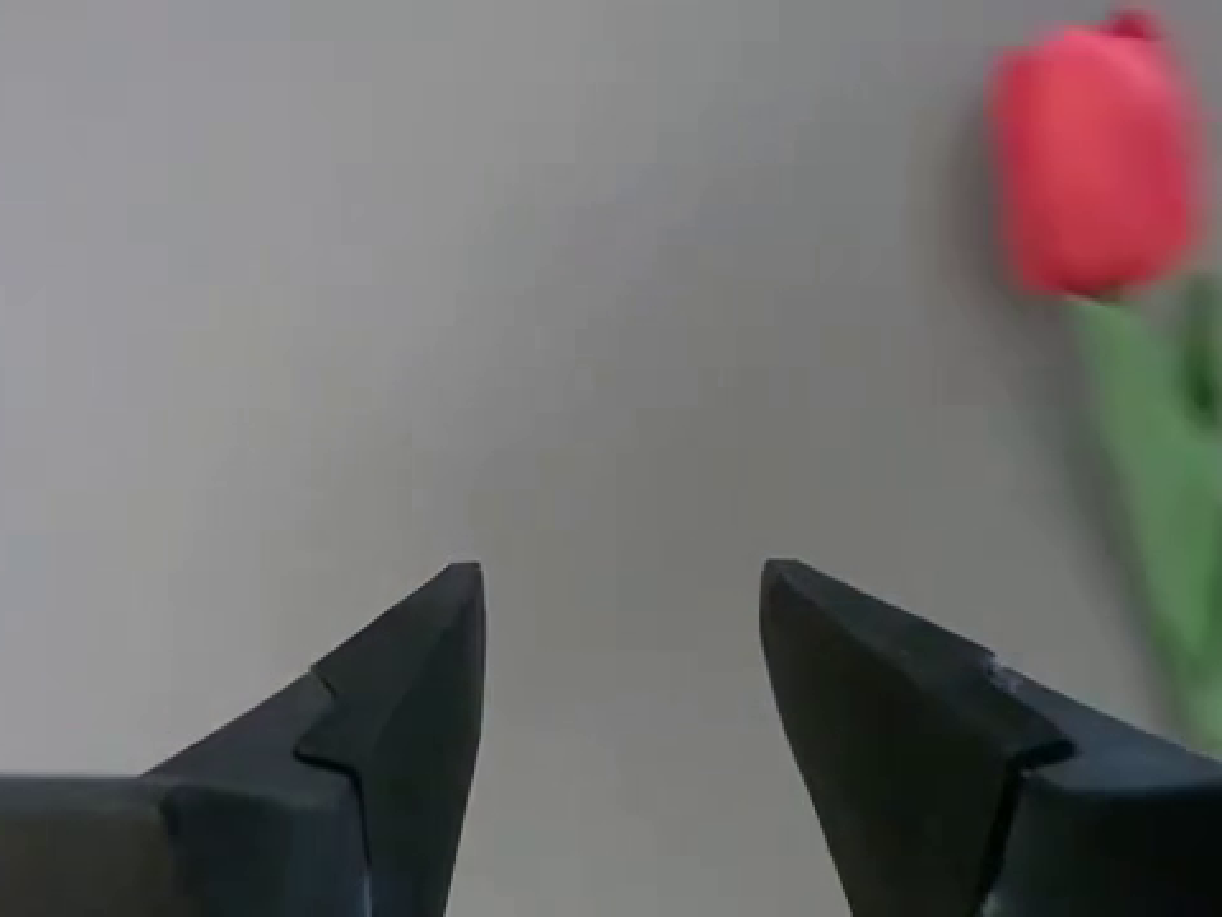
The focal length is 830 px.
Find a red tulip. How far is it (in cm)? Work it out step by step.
Location: (1090, 92)
Edges: (1000, 167), (1198, 146)
Size in the image = sqrt((1198 - 1000)**2 + (167 - 146)**2) = 199 px
Actual size ~ 3.3 cm
Depth = focal length * actual size / size in the image = 830 * 3.3 / 199 = 13.8 cm
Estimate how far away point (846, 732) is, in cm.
8.0
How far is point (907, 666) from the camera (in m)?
0.07
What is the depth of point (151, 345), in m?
0.17
